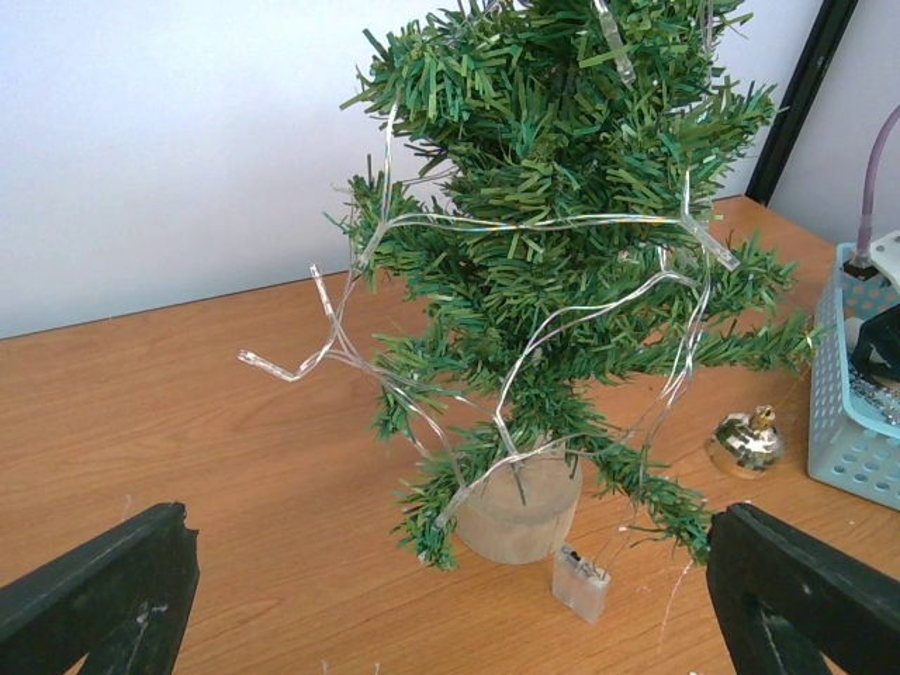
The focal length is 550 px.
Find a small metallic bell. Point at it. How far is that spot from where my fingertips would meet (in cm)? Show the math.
Where the fingertips would meet: at (453, 540), depth ≈ 9.5 cm
Small metallic bell: at (746, 446), depth ≈ 30.1 cm
Forward = object depth − fingertip depth = 30.1 − 9.5 = 20.6 cm
Right of the fingertips ≈ 16.5 cm
Down from the fingertips ≈ 2.4 cm
Distance = √(forward² + right² + down²) = √(20.6² + 16.5² + 2.4²) = 26.5 cm
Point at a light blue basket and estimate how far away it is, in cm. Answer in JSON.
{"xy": [854, 446], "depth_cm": 40.7}
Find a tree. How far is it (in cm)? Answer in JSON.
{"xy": [511, 94], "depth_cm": 21.2}
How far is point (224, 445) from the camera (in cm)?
46.6
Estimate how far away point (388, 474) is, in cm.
44.6
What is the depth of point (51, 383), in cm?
51.6
